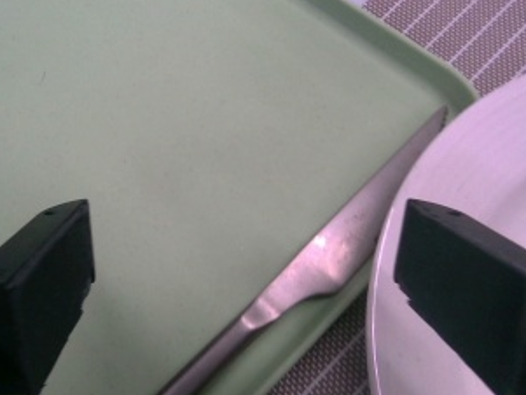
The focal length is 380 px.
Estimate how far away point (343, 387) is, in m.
0.14
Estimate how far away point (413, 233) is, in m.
0.09
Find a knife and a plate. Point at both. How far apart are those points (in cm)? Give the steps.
Knife: at (318, 271), depth ≈ 15.2 cm
Plate: at (497, 168), depth ≈ 13.0 cm
Gap across the image ≈ 6.8 cm
Depth gap = 15.2 - 13.0 = 2.2 cm
Total distance = √(gap across the image² + depth gap²) = √(6.8² + 2.2²) = 7.1 cm
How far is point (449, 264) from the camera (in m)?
0.08
